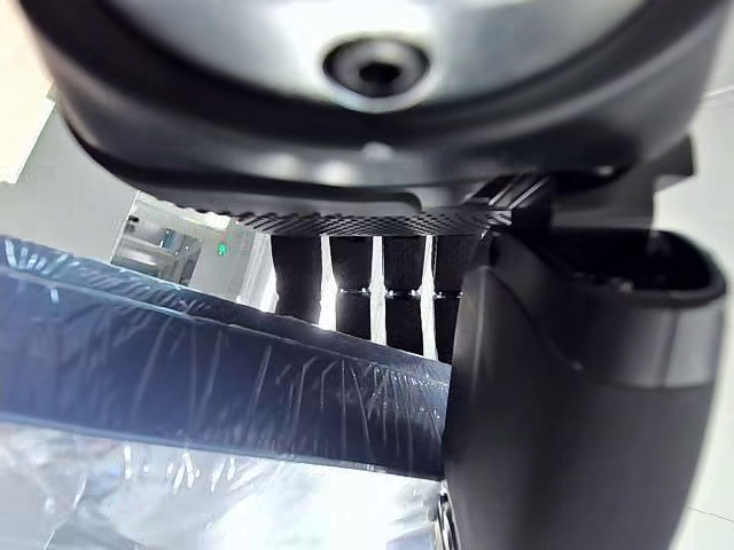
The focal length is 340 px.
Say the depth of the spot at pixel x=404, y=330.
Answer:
Looks like 13.8 cm.
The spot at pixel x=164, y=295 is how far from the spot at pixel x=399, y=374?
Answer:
I'd say 5.9 cm.
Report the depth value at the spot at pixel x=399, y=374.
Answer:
Approximately 9.2 cm.
